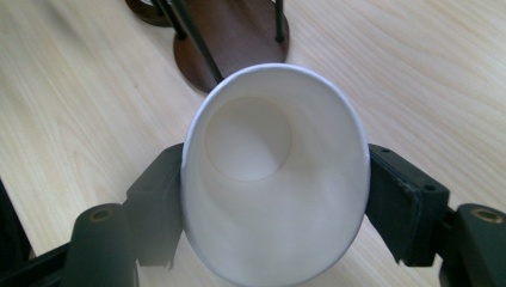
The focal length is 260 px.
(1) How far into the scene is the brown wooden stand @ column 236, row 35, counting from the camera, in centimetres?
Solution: ~23.2cm.
